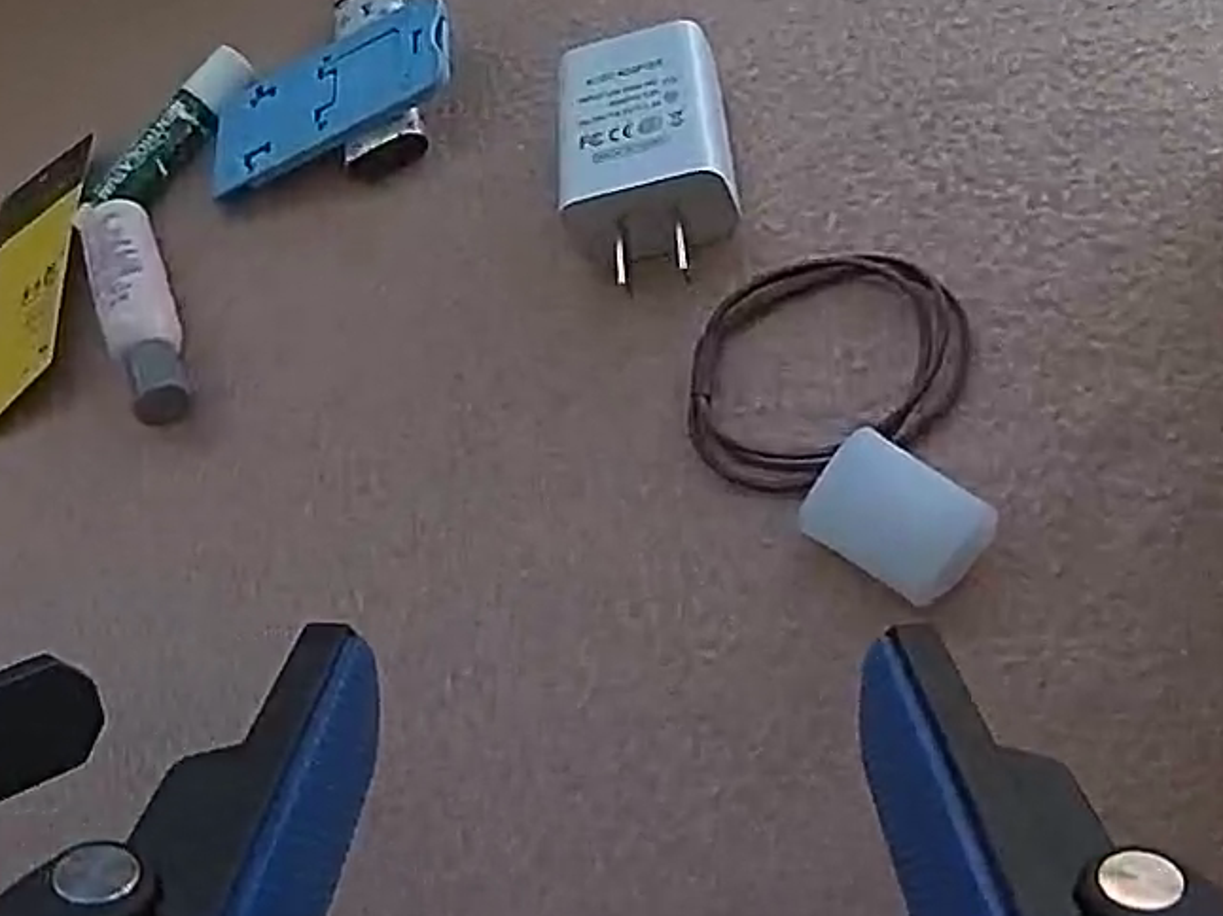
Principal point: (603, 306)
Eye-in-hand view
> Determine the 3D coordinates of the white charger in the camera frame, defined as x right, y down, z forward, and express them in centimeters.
(0.6, -4.1, 24.0)
